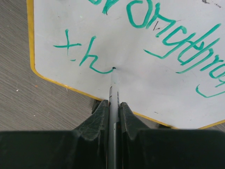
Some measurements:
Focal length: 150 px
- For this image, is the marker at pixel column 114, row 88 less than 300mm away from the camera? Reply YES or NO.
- YES
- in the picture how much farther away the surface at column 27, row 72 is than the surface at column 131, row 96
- 32mm
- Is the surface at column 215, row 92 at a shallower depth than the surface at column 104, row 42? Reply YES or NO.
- NO
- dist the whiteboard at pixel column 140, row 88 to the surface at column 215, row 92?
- 88mm
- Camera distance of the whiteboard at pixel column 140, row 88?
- 196mm
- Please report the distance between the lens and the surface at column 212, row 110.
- 199mm
